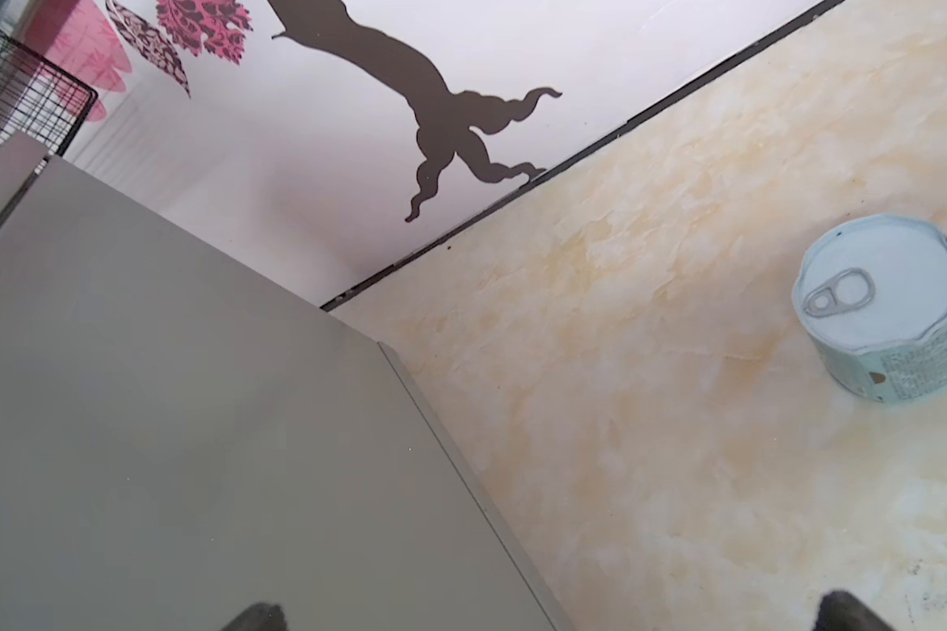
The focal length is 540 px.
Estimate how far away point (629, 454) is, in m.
0.377
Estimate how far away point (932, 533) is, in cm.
25.9
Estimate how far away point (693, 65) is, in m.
0.540
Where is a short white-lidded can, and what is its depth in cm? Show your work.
Pixel: (880, 283)
Edges: (868, 217), (896, 401)
Size in pixels = √((896 - 868)² + (401 - 217)²) = 186 px
Actual size ≈ 9.1 cm
Depth = focal length · actual size / size in pixels = 540 · 9.1 / 186 = 26.4 cm
